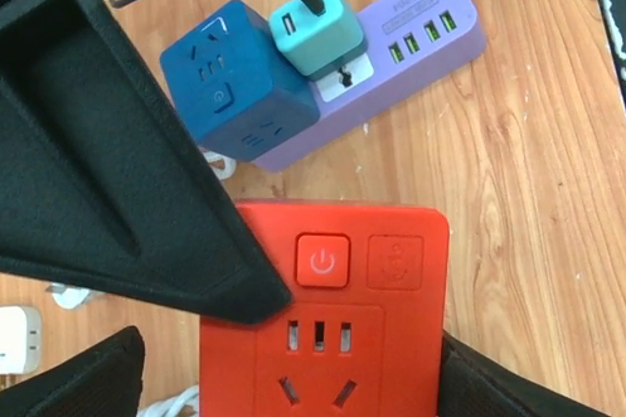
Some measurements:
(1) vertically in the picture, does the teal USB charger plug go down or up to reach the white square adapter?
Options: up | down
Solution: down
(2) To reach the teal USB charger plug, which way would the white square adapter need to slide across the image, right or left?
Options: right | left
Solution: right
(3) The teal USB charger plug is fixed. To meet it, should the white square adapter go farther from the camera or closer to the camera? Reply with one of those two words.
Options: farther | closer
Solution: closer
